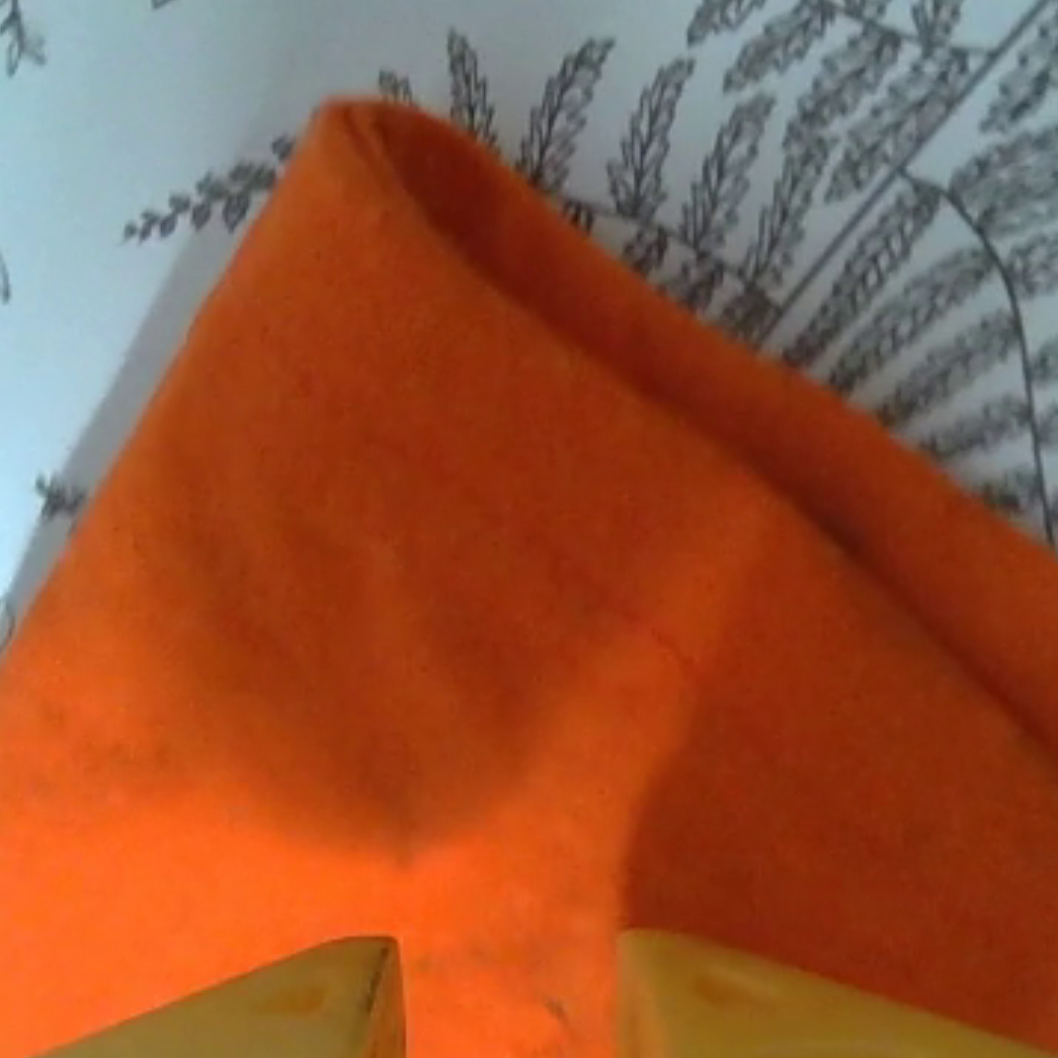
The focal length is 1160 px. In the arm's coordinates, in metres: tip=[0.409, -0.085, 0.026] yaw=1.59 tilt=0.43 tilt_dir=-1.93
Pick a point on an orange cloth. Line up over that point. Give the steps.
Orange cloth: pixel (490, 620)
Going straight down, the gripper lands at: (536, 942)
Gap right in the image ≈ -0.003 m
Gap up in the image ≈ 0.028 m
Image right, in the arm's axes = (cos(yaw), sin(yaw)) = (cos(1.59), sin(1.59)) = (-0.019, 1.000)
Image up, in the arm's axes = (-sin(yaw), cos(yaw)) = (-1.000, -0.019)
Move = gap right × image right + gap up × image up = -0.003 × (-0.019, 1.000) + 0.028 × (-1.000, -0.019) = (-0.028, -0.004) m
Goal = tip + move = (0.409, -0.085) + (-0.028, -0.004) = (0.381, -0.089) m
Distance to move = √((-0.028)² + (-0.004)²) = 0.028 m
Already lined up (within 0.02 m)? 0.028 ≥ 0.02, so no
